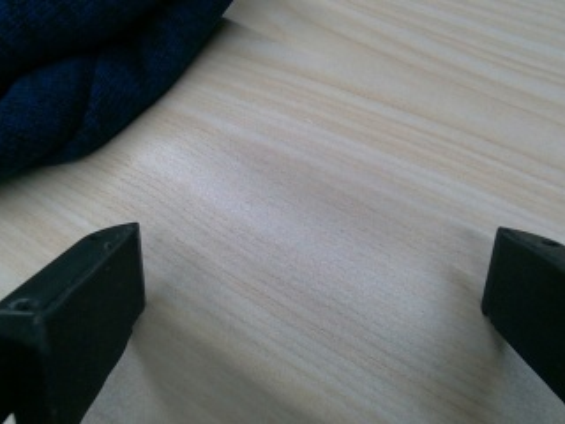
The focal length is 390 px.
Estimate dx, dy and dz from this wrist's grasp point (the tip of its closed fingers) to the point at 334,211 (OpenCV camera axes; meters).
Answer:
(0.009, -0.007, 0.002)

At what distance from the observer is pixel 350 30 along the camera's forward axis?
15.1 centimetres

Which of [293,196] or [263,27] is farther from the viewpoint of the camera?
[263,27]

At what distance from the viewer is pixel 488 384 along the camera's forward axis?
0.094 meters

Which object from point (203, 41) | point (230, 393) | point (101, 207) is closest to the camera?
point (230, 393)

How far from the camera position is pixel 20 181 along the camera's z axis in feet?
0.387

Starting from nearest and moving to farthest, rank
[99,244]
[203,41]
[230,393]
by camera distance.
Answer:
[99,244] → [230,393] → [203,41]

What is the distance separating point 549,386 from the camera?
6.9 cm

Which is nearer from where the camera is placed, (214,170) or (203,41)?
(214,170)

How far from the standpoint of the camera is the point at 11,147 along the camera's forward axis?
109 millimetres

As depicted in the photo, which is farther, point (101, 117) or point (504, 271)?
point (101, 117)

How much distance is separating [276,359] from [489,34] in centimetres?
14.6

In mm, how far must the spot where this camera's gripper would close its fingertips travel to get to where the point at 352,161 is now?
29

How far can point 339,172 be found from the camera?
0.397ft

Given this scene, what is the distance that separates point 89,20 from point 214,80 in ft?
0.141

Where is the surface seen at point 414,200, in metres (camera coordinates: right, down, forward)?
(0.040, -0.003, 0.117)

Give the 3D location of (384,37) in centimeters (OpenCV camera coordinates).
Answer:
(3.9, -6.8, 15.0)

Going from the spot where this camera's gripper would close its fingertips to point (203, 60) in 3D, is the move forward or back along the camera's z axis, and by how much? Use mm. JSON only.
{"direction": "forward", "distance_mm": 30}

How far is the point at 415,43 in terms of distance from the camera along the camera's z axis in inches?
5.84

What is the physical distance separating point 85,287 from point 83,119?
0.252ft

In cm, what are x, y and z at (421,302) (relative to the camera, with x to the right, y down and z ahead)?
(3.7, 2.4, 10.3)

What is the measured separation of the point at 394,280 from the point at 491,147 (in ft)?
0.192

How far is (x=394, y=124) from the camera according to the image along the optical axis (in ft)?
0.426

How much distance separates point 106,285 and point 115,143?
71 mm

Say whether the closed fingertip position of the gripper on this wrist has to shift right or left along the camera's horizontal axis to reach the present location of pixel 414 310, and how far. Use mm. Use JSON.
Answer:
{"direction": "right", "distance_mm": 28}

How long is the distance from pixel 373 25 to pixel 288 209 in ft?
0.294

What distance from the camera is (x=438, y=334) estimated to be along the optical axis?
0.099m
